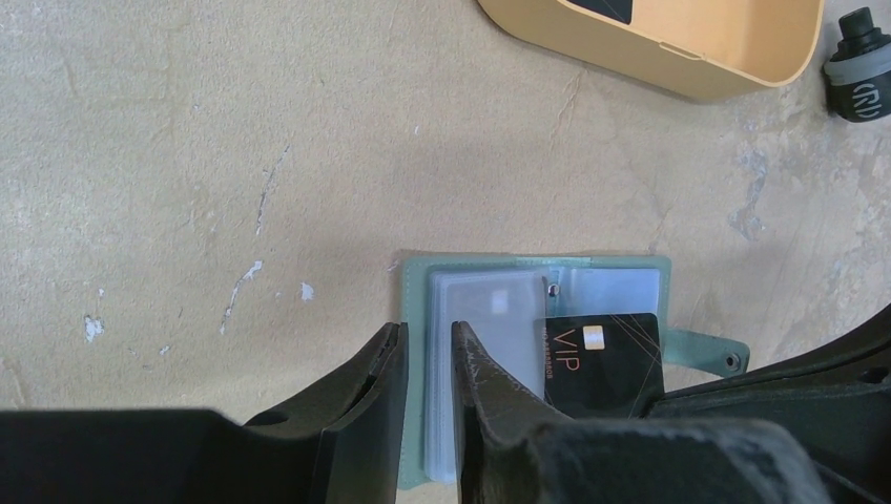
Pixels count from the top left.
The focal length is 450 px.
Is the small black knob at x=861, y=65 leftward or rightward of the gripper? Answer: Right
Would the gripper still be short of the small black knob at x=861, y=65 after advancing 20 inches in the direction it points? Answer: No
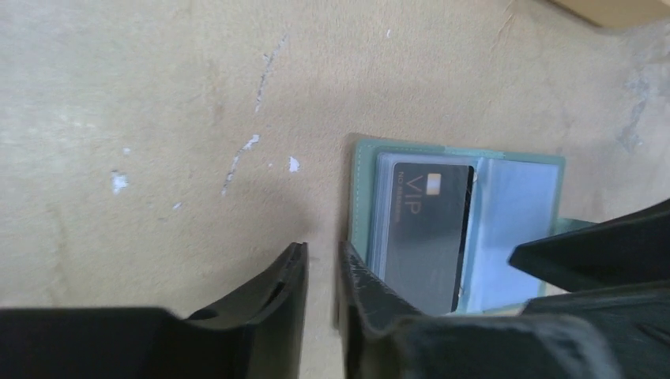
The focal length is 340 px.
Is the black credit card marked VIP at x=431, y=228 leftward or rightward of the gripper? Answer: Right
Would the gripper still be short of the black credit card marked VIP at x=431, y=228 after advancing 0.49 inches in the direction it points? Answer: Yes
